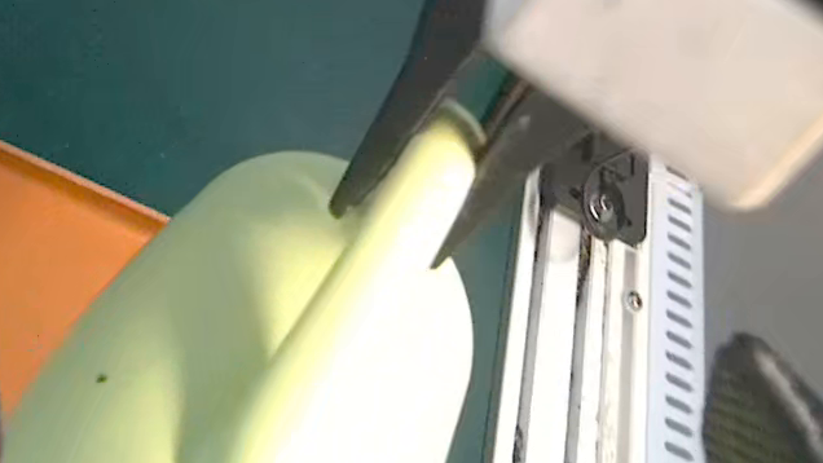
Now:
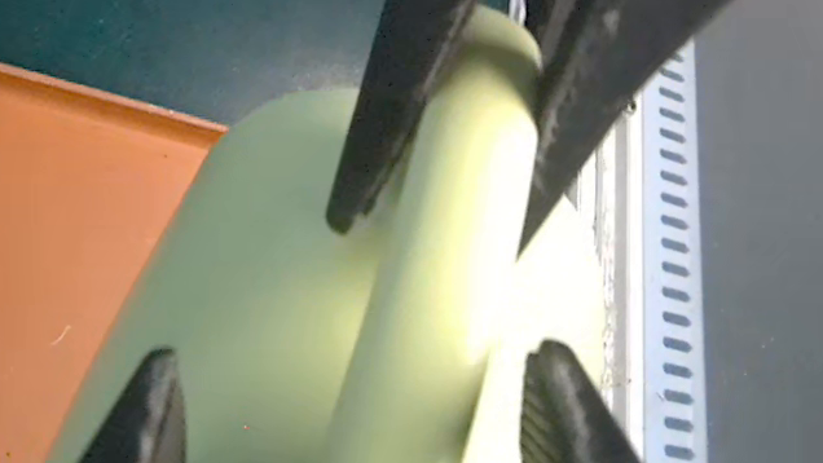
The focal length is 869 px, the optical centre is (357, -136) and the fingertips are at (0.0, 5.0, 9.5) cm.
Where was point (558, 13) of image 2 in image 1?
[499, 115]
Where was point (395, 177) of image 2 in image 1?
[379, 187]
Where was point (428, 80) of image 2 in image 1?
[413, 129]
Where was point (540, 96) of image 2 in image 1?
[478, 158]
